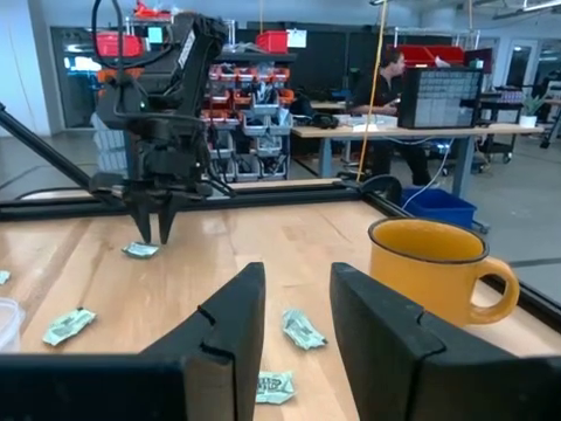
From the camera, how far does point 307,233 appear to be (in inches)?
24.62

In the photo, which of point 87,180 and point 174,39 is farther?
point 87,180

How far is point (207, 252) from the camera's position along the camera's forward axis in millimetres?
552

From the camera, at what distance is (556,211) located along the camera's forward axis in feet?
11.172

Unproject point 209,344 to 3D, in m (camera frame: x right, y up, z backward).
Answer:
(-0.011, -0.022, -0.060)

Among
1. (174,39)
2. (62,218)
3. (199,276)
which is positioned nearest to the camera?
(199,276)

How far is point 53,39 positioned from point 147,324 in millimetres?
5386

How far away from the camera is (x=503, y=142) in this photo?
5186 millimetres

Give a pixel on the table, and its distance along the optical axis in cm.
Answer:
(351, 131), 255.6 cm

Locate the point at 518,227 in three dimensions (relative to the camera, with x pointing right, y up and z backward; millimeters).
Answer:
(1851, -134, -3036)

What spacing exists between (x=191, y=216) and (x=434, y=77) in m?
2.276

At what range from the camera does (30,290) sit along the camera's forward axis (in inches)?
17.04

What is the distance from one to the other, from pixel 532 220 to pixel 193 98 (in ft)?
11.191

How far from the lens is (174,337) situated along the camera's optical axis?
0.206 feet

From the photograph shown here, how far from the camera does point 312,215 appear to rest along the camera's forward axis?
27.77 inches

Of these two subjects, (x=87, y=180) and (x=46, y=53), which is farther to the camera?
(x=46, y=53)

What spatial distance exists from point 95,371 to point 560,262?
3085mm

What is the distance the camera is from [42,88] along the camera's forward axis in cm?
448.9
